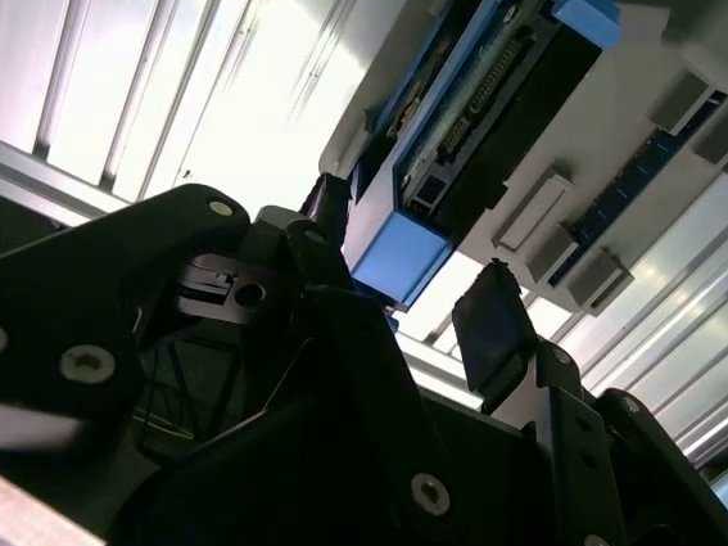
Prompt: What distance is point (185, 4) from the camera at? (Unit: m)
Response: 0.267

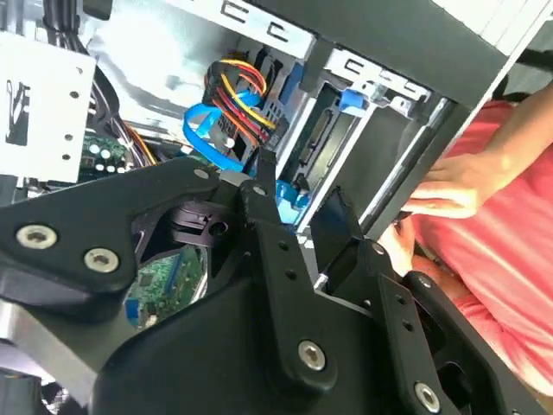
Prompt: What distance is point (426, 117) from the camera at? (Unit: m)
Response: 0.217

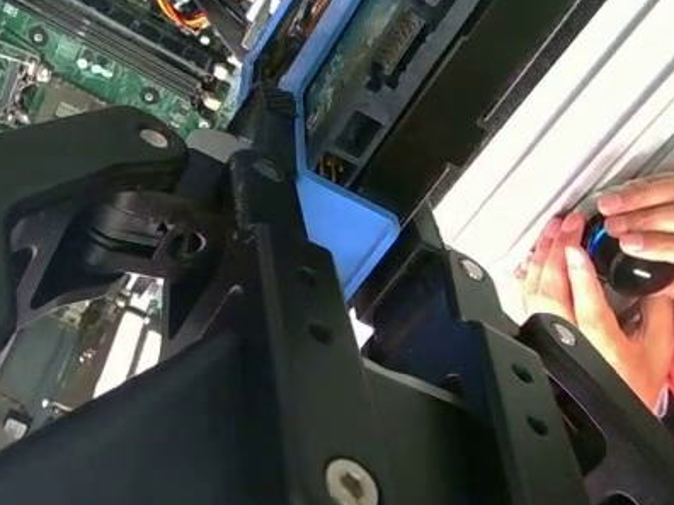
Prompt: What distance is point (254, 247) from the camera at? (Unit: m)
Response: 0.091

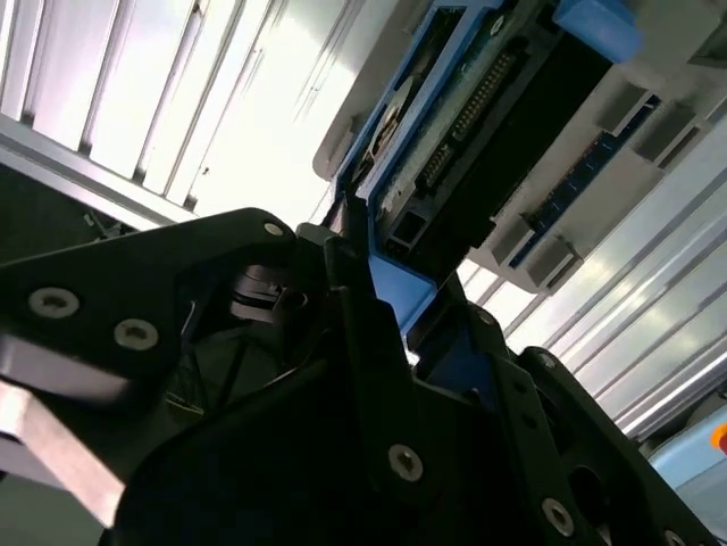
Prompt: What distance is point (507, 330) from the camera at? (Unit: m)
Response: 0.392

